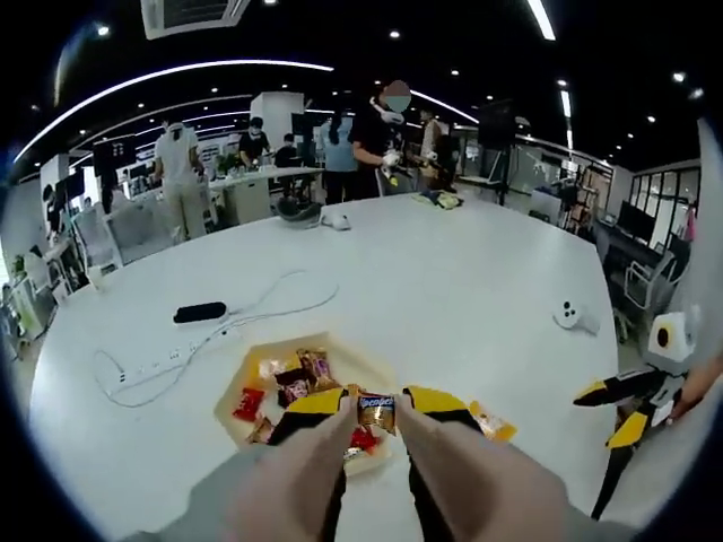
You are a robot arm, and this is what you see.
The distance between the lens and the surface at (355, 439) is 19.8 cm.
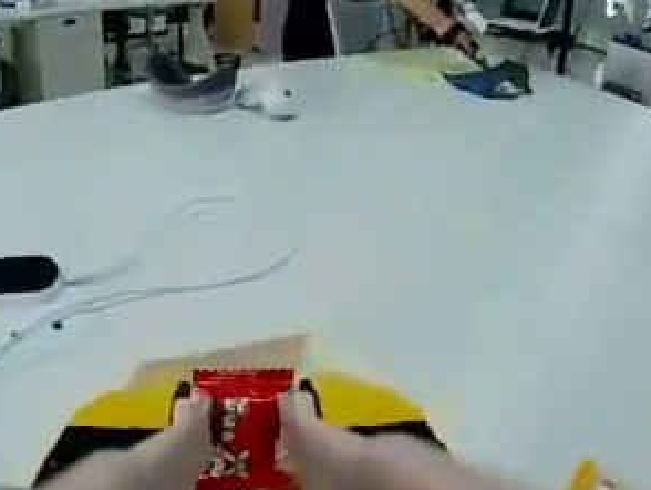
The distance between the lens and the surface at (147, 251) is 40.6 cm.
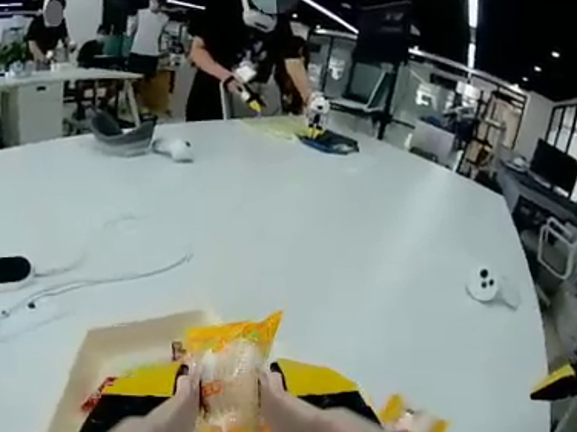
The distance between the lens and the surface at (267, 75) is 147.9 cm.
